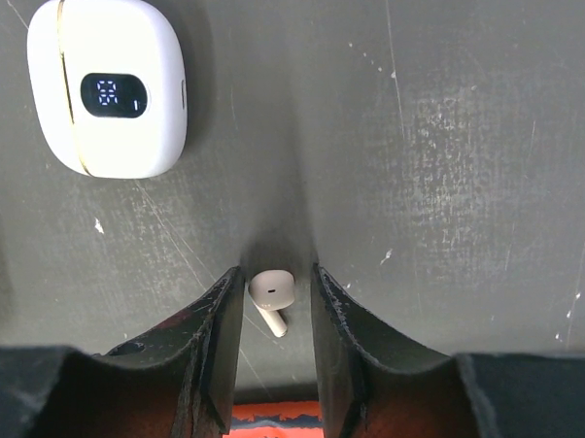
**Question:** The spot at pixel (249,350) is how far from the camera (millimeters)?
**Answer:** 165 millimeters.

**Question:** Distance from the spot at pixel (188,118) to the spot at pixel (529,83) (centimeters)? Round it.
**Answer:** Approximately 11 centimeters.

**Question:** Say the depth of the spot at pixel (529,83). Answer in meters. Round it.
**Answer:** 0.12 meters.

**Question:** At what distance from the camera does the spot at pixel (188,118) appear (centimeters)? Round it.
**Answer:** Approximately 13 centimeters.

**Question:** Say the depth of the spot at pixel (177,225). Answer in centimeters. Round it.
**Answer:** It's 15 centimeters away.

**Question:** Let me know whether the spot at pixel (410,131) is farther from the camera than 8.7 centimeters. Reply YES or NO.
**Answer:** YES

